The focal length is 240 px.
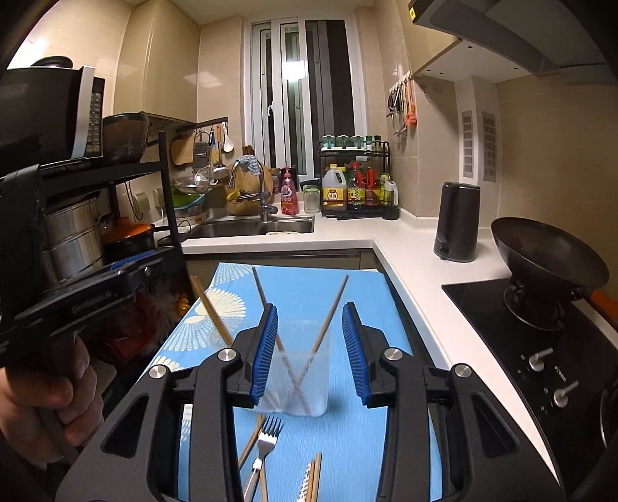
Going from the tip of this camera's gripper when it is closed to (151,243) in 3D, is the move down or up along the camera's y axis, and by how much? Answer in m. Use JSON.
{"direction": "up", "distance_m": 0.074}

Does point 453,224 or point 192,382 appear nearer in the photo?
point 192,382

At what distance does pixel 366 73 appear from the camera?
114.0 cm

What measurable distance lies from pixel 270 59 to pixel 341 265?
56.45 inches

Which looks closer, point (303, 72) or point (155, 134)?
point (155, 134)

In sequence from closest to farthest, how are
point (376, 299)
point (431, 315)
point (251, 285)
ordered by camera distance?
point (431, 315) < point (376, 299) < point (251, 285)

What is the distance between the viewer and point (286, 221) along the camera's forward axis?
4.284 ft

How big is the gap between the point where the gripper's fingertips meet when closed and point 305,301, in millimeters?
473

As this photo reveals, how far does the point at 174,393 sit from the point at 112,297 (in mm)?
76

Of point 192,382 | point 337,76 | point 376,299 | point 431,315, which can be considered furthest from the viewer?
point 337,76

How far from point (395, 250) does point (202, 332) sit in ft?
2.082

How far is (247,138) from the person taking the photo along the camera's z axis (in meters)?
1.357

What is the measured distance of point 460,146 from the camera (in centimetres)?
82.1

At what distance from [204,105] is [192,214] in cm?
72.7

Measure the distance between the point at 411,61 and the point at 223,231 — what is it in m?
1.287

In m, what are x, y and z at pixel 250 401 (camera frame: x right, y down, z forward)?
(-0.018, 0.047, 0.063)

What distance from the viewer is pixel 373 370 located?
0.071m

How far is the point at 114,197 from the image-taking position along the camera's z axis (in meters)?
0.822

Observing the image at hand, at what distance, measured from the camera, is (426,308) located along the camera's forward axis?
455mm

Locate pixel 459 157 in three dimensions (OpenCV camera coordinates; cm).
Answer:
(67.7, -43.0, 84.1)

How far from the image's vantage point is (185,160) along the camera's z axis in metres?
1.321

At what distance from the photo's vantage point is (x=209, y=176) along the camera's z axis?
130.7cm

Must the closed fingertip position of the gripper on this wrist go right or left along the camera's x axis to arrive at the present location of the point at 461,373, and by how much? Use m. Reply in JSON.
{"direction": "right", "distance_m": 0.051}

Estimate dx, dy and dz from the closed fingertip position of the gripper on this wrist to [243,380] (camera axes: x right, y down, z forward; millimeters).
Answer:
(-22, 5, -63)

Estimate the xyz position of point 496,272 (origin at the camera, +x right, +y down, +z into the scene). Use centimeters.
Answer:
(57.6, 5.9, 55.9)

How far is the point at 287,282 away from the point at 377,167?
95.7cm

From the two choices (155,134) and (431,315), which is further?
(155,134)
